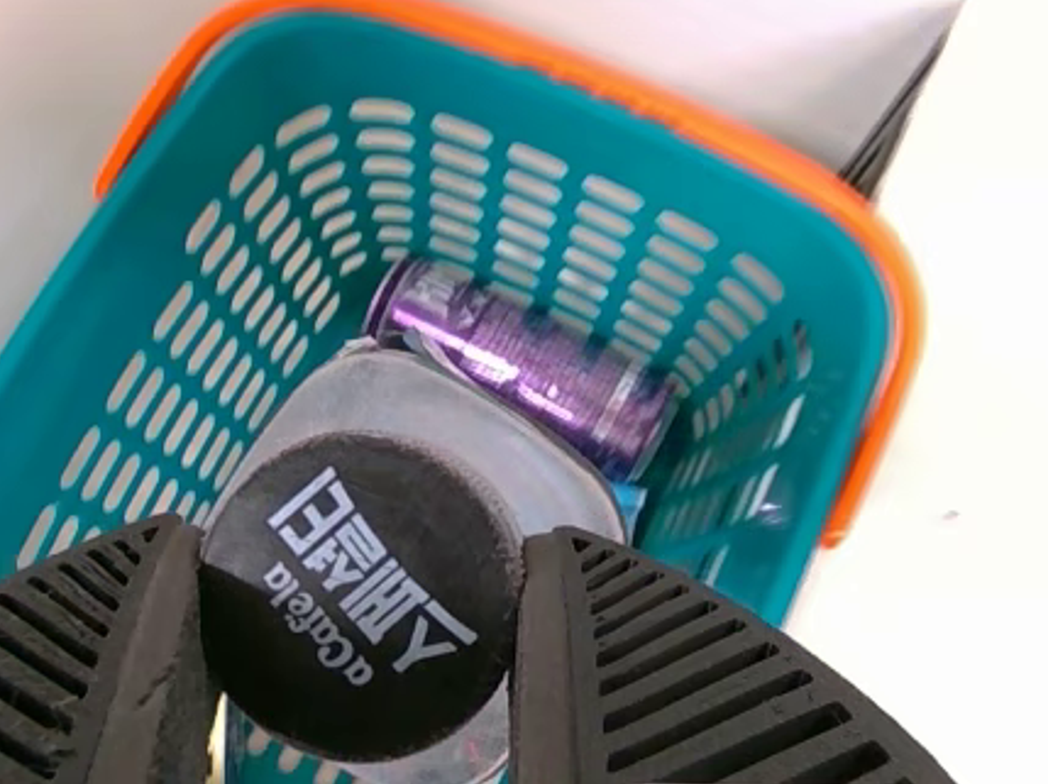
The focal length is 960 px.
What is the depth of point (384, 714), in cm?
11.3
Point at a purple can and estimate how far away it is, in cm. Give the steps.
Pixel: (589, 392)
Endpoints: (384, 279), (660, 441)
Span in pixels = sqrt((660 - 384)^2 + (441 - 279)^2) = 320 px
Real span: about 15.3 cm
Depth = focal length * real span / span in pixels = 960 * 15.3 / 320 = 45.9 cm
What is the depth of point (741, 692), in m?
0.088
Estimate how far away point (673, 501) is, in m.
0.438
